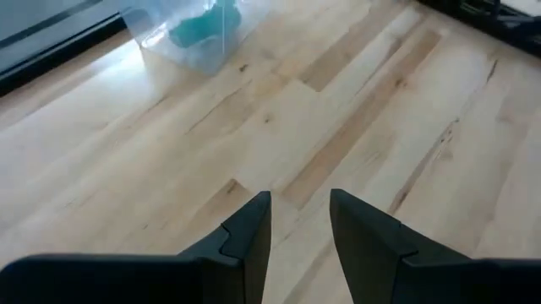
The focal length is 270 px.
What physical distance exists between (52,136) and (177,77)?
0.588 ft

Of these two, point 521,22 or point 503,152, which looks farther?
point 521,22

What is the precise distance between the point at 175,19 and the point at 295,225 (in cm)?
36.7

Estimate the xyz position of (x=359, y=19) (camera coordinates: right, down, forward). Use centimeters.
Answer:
(15.8, -24.3, 49.2)

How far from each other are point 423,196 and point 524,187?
14.2cm

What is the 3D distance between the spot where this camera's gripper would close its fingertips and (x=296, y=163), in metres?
0.24

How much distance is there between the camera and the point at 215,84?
405 mm

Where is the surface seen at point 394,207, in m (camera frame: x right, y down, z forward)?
(0.149, 0.065, 0.333)

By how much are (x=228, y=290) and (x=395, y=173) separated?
1.151 ft

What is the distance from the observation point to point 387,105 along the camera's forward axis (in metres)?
0.41

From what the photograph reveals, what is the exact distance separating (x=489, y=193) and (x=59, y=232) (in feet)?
1.70

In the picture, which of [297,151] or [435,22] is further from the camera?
[435,22]

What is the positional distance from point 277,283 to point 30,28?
526mm

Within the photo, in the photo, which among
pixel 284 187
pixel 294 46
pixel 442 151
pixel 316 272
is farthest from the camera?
pixel 294 46

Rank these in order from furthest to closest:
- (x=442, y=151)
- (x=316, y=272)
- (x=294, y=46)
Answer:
(x=294, y=46) → (x=442, y=151) → (x=316, y=272)

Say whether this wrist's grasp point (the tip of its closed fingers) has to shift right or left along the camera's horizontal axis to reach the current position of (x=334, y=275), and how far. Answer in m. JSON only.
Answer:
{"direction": "right", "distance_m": 0.056}

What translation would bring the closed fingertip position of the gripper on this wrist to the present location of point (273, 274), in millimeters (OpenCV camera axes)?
(-9, 109, 181)

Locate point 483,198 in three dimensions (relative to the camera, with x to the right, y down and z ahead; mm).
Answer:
(269, 57, 344)

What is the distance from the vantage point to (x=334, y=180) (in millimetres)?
345

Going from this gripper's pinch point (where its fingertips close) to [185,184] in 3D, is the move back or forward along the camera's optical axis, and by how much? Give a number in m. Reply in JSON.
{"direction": "forward", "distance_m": 0.222}

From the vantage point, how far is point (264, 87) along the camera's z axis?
407 mm

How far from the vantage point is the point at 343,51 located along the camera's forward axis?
0.45m

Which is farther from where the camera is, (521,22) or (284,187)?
(521,22)

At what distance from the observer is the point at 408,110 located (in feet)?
1.32

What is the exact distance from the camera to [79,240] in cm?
29.4

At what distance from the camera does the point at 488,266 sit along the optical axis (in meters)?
0.04

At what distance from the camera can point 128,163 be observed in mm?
339
